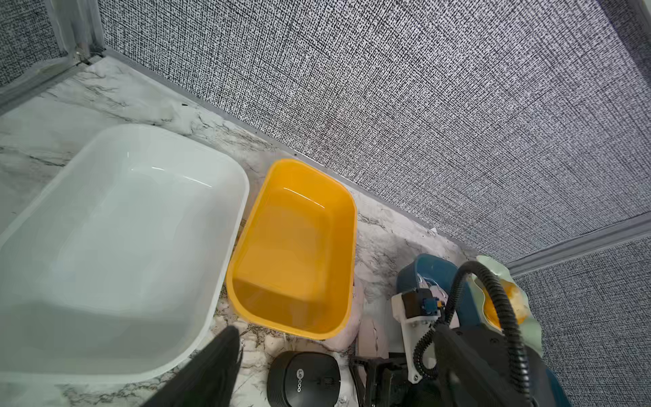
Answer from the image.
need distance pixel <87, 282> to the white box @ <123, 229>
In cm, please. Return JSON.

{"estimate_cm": 5.8}

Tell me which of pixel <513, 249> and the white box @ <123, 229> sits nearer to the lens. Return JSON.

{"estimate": "white box @ <123, 229>"}

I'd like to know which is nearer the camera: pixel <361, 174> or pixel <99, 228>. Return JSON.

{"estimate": "pixel <99, 228>"}

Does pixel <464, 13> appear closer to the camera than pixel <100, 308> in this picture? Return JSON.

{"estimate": false}

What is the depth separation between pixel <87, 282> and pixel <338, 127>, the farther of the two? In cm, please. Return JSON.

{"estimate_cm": 24.4}

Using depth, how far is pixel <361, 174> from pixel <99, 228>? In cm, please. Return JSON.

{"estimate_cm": 45.5}

